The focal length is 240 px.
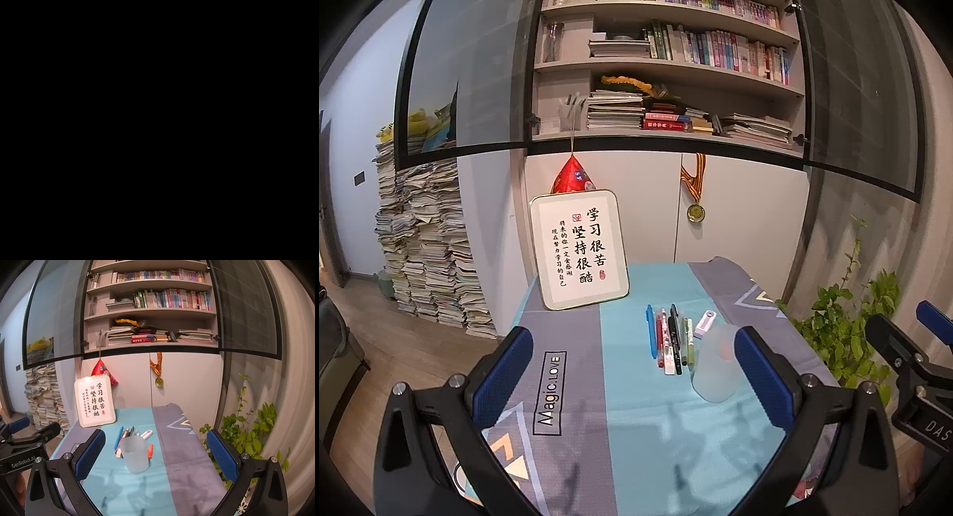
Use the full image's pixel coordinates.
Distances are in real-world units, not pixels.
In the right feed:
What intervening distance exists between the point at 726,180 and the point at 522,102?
2.391 ft

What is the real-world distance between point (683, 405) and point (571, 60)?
3.144ft

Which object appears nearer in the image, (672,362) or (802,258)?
(672,362)

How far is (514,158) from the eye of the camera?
2.140 feet

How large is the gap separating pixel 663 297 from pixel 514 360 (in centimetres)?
47.5

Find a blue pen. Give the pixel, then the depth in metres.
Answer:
(651, 331), 0.435 metres

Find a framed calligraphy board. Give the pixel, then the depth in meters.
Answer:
[581,251], 0.502 meters

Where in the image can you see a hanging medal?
[696, 212]

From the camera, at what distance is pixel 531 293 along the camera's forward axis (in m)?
0.528

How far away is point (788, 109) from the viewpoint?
2.429ft

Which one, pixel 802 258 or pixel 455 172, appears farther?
pixel 802 258

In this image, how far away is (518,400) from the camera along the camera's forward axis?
11.05 inches

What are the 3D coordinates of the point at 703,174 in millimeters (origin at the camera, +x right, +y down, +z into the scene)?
(220, -278, 744)

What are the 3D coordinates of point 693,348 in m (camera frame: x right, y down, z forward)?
(0.097, 0.154, 0.396)

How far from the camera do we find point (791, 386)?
0.062 m

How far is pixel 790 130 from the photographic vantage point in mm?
755

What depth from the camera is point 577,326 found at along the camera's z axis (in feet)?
1.459

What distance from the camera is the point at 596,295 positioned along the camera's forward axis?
1.682ft

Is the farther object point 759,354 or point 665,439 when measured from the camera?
point 665,439

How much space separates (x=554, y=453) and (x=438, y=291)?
1.203 metres

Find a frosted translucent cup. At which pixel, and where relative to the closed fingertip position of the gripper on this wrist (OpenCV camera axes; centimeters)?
[716, 363], offset (9.7, 9.4, 13.9)
